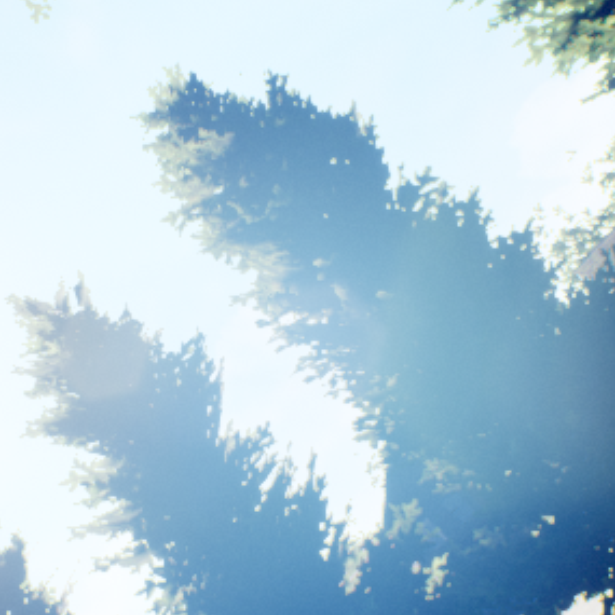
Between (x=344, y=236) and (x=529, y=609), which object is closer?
(x=529, y=609)

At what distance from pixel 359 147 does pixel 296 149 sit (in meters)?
0.95

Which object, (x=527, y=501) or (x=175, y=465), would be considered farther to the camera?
(x=175, y=465)

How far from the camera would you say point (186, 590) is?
10279 millimetres

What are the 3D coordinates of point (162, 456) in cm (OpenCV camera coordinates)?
(-252, 258, 1145)

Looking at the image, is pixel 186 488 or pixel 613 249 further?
pixel 186 488

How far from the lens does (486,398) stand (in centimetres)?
997

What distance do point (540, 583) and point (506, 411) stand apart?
2.22m

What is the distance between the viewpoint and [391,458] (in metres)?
10.2

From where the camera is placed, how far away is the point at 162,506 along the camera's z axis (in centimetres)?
1129

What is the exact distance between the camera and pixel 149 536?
38.0ft

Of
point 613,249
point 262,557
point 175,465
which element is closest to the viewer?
point 613,249

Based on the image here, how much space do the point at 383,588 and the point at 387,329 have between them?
4.04 metres

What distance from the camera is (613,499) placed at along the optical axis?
8.38m

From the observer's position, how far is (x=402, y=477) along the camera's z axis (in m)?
38.5

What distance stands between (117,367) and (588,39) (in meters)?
10.1

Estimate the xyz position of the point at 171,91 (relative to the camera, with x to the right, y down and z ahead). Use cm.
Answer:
(-257, -391, 1265)

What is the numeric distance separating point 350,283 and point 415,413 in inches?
80.2

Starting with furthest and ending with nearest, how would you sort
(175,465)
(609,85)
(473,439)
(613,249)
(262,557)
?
(609,85) → (175,465) → (262,557) → (473,439) → (613,249)

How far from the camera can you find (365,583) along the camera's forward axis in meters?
11.1

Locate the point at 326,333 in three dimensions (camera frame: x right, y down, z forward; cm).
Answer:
(21, 42, 1042)

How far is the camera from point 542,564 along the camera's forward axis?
8.59 meters

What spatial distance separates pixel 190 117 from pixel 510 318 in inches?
257
